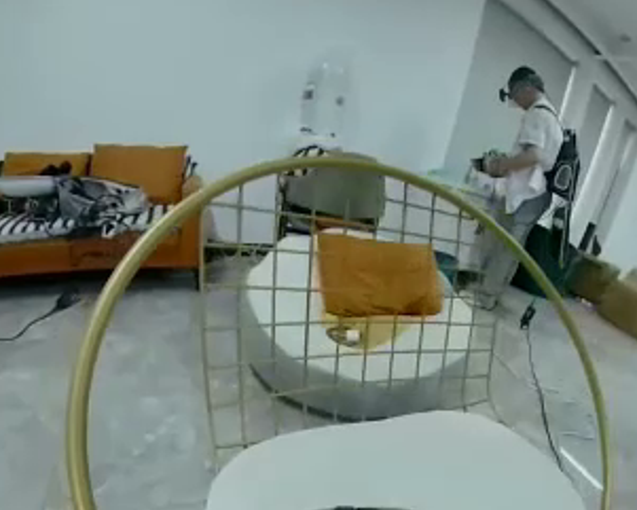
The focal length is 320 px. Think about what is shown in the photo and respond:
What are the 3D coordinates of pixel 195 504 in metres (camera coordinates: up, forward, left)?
(-0.558, 0.571, 0.307)

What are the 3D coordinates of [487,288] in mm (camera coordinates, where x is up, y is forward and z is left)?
(-194, 2129, -1212)

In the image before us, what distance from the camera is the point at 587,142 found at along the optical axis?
10.108 feet

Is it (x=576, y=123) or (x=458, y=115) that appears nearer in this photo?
(x=458, y=115)

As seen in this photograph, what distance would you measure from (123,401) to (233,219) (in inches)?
58.00

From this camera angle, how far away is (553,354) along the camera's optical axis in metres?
1.607

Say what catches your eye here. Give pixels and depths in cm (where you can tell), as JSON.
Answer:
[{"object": "round white bed", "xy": [295, 358], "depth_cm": 91.5}, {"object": "cushion", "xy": [396, 475]}, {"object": "orange sofa", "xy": [47, 257]}]

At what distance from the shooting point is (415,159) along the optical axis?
2.415m

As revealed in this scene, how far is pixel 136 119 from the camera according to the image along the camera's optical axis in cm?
178.3

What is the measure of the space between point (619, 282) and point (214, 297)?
3.797 meters

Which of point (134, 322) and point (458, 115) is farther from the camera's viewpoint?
point (458, 115)

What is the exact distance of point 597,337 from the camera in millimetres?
2102

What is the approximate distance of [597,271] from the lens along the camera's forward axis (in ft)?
9.497

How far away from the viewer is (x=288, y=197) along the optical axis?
1.528 meters

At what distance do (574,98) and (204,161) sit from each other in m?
3.556

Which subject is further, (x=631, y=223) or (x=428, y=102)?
(x=631, y=223)

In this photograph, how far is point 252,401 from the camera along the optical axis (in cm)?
94.8

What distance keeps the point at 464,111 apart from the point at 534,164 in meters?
0.913
